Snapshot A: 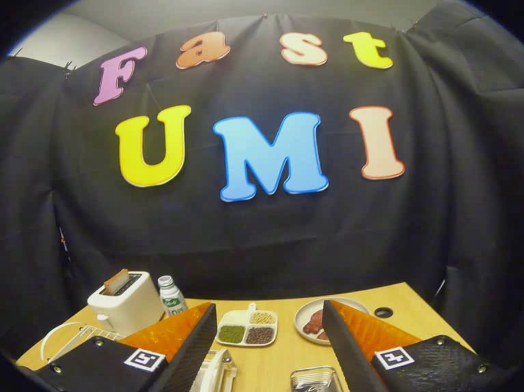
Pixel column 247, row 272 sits 28.1 inches from the camera.
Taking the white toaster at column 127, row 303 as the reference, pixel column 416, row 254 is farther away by 11.3 inches.
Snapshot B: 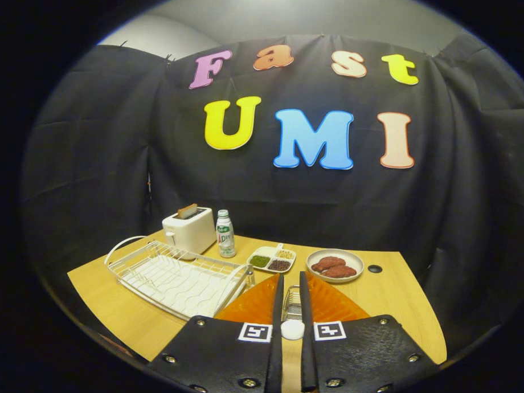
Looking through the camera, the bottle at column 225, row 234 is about 24.7 inches away.
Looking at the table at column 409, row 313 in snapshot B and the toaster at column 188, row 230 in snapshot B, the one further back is the toaster.
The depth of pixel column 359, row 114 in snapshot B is 25.7 inches.
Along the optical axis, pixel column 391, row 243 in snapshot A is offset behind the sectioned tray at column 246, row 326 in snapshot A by 8.6 inches.
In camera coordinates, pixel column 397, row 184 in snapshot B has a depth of 25.9 inches.
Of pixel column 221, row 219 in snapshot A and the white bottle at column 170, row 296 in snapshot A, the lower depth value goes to the white bottle at column 170, row 296 in snapshot A.
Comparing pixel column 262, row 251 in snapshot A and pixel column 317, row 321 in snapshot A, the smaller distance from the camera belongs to pixel column 317, row 321 in snapshot A.
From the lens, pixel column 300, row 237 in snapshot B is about 33.1 inches away.
